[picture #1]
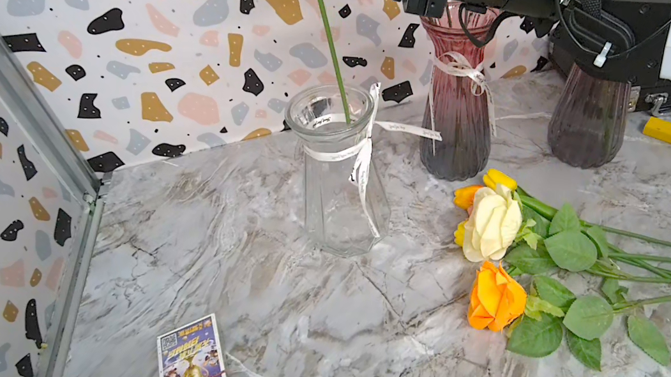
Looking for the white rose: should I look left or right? right
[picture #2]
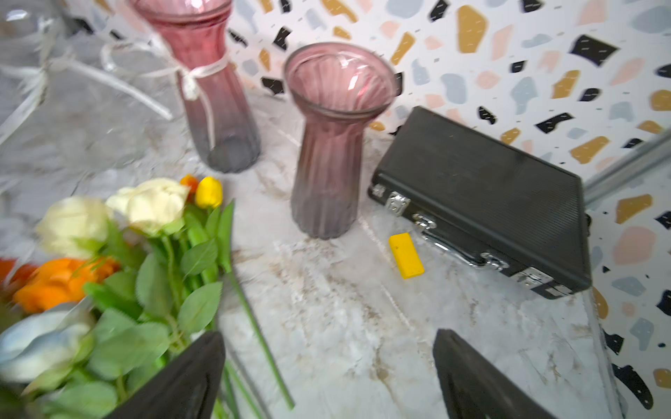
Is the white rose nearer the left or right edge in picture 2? left
